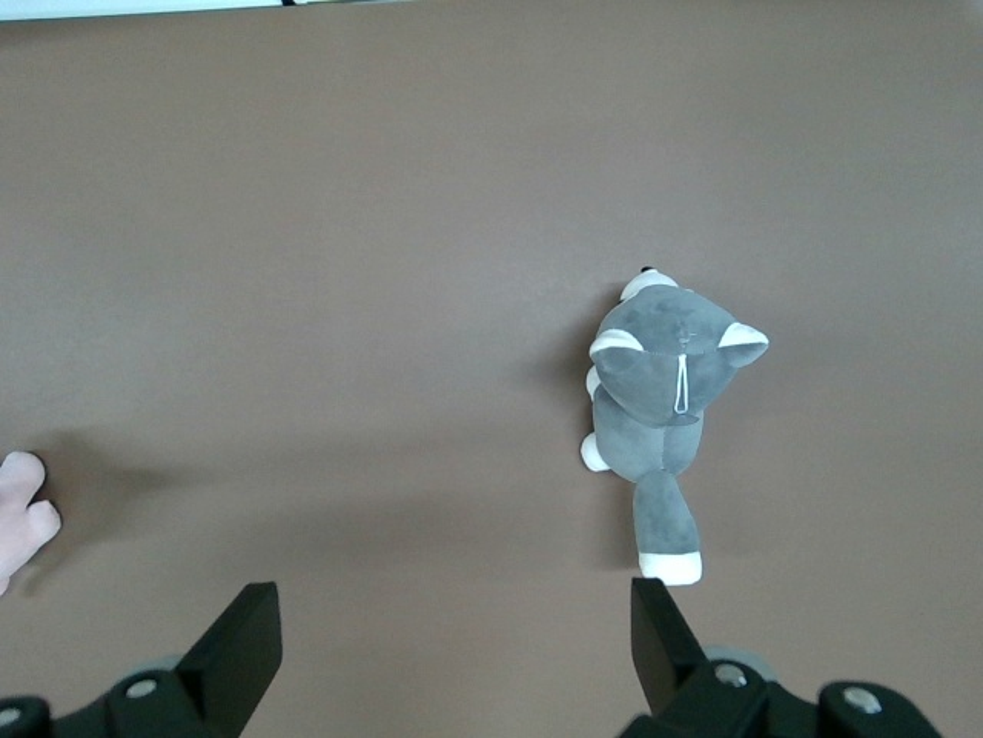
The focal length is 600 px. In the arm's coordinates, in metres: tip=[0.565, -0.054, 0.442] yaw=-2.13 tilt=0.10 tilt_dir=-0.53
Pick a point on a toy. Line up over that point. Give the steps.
Toy: pixel (667, 349)
Where the gripper would land: (482, 421)
Error right in the picture ≈ 0.145 m
Error up in the picture ≈ 0.070 m
Picture right, in the arm's axes = (cos(yaw), sin(yaw)) = (cos(-2.13), sin(-2.13)) = (-0.531, -0.848)
Picture up, in the arm's axes = (-sin(yaw), cos(yaw)) = (0.848, -0.531)
Move = error right · picture right + error up · picture up = 0.145 · (-0.531, -0.848) + 0.070 · (0.848, -0.531) = (-0.018, -0.160) m
New position = tip + move = (0.565, -0.054) + (-0.018, -0.160) = (0.547, -0.214) m
Length of the move = √((-0.018)² + (-0.160)²) = 0.161 m
Lined up before the move (within 0.02 m)? 0.161 ≥ 0.02, so no
